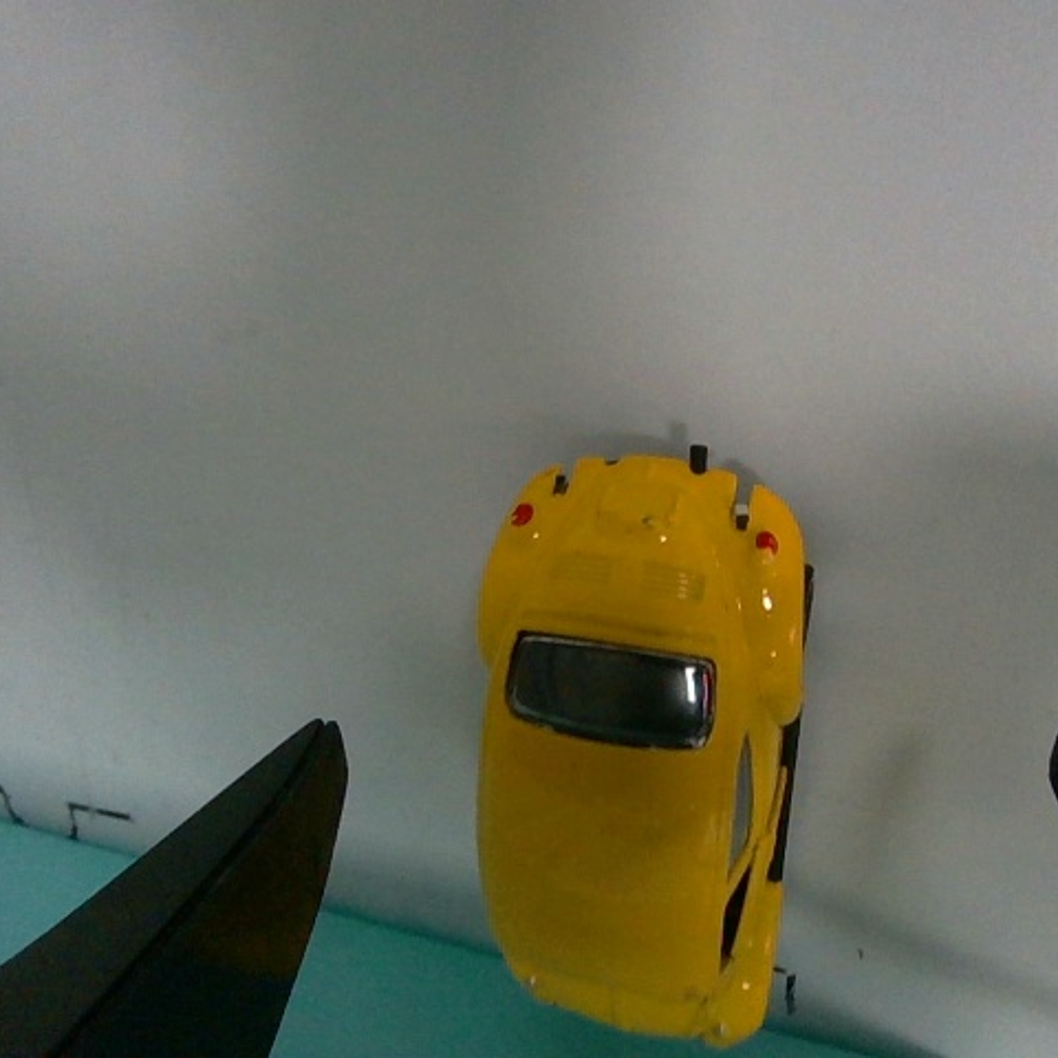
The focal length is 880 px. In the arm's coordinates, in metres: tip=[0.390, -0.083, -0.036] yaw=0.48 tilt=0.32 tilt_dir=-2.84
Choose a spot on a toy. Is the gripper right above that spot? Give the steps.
Toy: at (638, 774)
Spot straight below the gripper: (682, 726)
Error right in the picture ≈ -0.002 m
Error up in the picture ≈ 0.000 m
Picture right, in the arm's axes = (cos(yaw), sin(yaw)) = (cos(0.48), sin(0.48)) = (0.887, 0.462)
Picture up, in the arm's axes = (-sin(yaw), cos(yaw)) = (-0.462, 0.887)
Move = error right × picture right + error up × picture up = -0.002 × (0.887, 0.462) + 0.000 × (-0.462, 0.887) = (-0.002, -0.001) m
New position = tip + move = (0.390, -0.083) + (-0.002, -0.001) = (0.388, -0.084) m
Distance to move = √((-0.002)² + (-0.001)²) = 0.002 m
Lined up (within 0.02 m)? 0.002 < 0.02, so yes
